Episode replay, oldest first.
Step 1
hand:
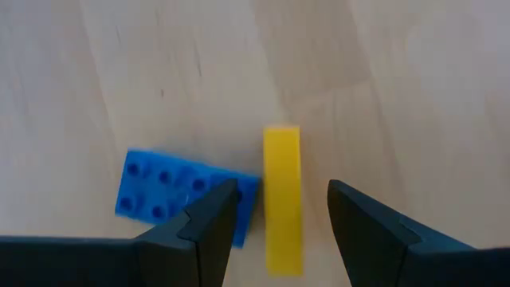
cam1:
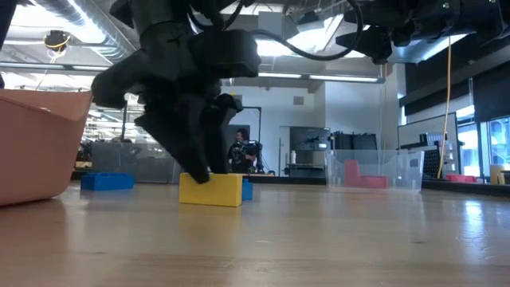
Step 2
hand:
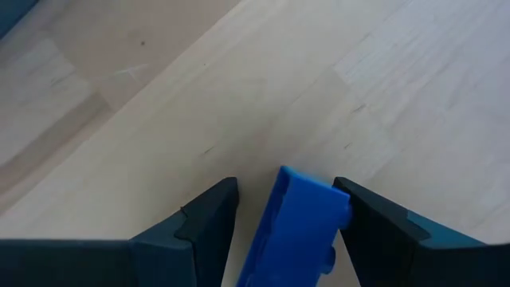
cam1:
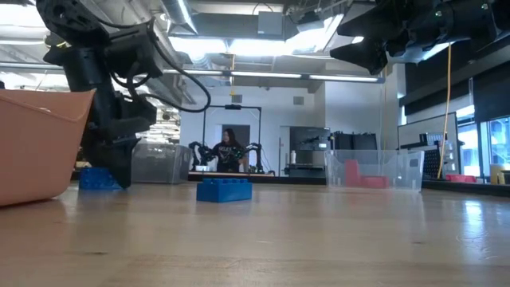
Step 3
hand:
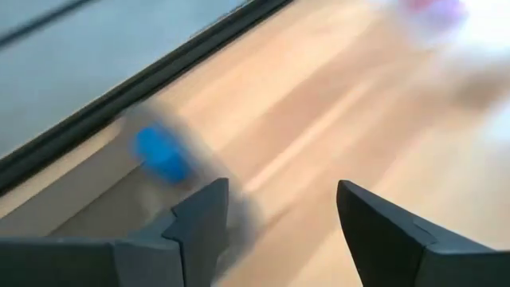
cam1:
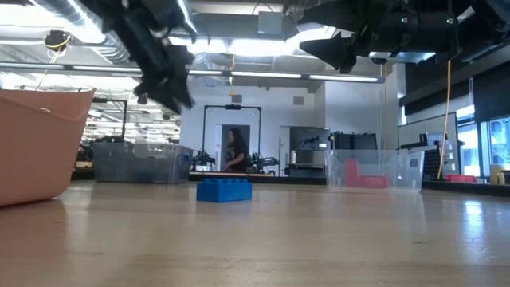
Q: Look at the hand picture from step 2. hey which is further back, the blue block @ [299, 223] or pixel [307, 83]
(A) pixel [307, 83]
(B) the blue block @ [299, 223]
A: (A)
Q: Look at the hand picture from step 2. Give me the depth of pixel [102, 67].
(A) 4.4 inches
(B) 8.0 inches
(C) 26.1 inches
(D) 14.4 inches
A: (A)
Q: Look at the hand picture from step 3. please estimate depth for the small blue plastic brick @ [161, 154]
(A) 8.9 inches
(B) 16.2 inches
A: (A)
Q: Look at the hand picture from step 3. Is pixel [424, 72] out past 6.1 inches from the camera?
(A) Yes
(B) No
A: (A)
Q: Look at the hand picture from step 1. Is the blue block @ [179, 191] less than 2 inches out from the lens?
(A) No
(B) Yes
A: (A)
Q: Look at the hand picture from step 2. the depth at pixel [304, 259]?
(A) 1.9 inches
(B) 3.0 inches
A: (B)
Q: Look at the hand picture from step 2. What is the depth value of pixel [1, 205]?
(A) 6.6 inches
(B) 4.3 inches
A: (B)
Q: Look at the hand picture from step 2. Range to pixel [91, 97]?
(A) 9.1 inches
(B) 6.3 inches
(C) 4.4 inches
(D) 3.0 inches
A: (C)
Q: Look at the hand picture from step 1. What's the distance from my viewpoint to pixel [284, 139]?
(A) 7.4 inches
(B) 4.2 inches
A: (B)
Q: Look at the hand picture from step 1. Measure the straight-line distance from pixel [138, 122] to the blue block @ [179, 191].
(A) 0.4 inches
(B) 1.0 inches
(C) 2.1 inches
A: (C)
